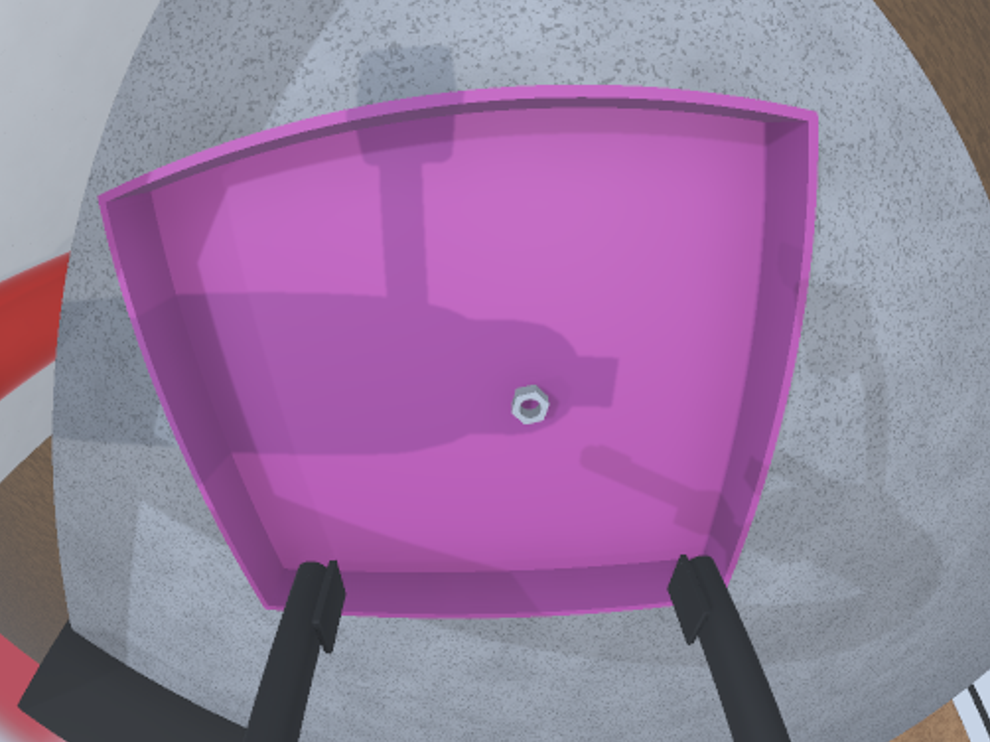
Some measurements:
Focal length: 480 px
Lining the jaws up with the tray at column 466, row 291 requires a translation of 1.3 cm to the left and 4.1 cm up.
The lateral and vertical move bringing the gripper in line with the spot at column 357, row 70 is 5.8 cm to the left and 14.3 cm up.
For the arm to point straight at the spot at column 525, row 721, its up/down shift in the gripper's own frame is 39.1 cm down.
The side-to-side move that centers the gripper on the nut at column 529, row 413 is 1.8 cm to the right.
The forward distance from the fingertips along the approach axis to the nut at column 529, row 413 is 12.2 cm.
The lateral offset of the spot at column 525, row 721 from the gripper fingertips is 4.7 cm to the right.
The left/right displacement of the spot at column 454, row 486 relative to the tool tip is 2.0 cm to the left.
